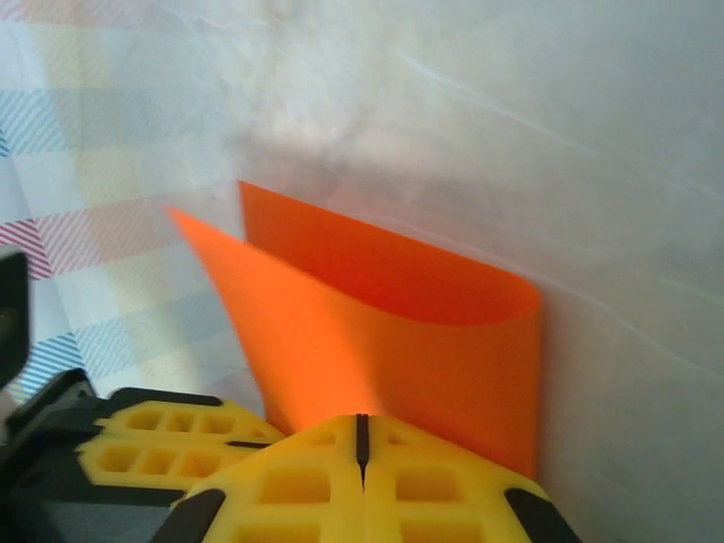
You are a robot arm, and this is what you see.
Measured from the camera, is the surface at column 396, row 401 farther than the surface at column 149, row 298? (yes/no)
no
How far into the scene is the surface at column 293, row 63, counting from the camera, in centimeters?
9.1
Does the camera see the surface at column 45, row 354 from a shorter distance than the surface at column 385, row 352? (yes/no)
no
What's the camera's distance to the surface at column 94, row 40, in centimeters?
18.3
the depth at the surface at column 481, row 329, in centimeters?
6.8
